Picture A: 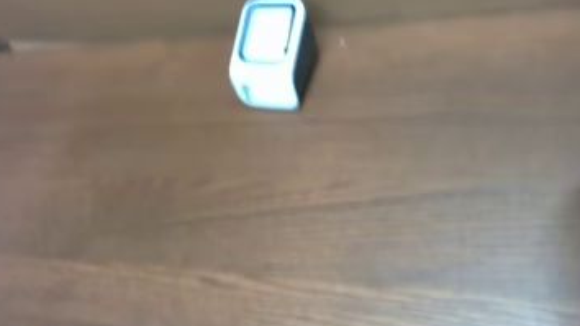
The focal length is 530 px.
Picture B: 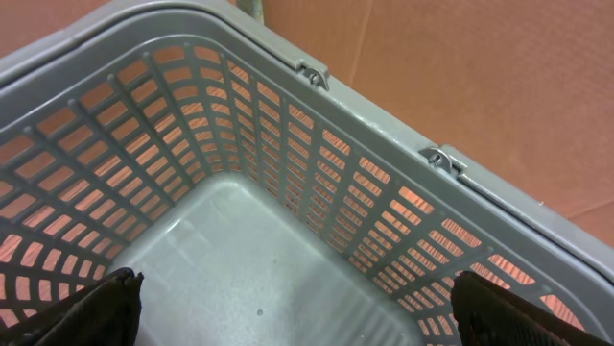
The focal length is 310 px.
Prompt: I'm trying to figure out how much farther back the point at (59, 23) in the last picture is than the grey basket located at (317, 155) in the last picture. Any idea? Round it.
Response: About 6 cm further away.

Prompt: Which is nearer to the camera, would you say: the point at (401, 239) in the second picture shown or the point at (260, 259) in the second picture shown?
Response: The point at (401, 239) in the second picture shown is closest.

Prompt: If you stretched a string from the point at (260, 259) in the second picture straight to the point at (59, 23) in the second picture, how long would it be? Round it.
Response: Best guess: 35 cm.

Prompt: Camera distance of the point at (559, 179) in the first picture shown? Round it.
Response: About 53 cm.

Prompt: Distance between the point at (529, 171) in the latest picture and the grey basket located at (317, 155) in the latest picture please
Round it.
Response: Around 27 cm, point to point.

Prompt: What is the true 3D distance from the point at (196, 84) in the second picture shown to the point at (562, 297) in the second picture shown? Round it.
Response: Around 33 cm, point to point.

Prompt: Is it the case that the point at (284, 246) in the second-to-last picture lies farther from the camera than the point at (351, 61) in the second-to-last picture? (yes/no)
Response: no

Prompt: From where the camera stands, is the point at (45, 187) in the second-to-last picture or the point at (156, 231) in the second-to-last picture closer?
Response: That would be the point at (156, 231) in the second-to-last picture.

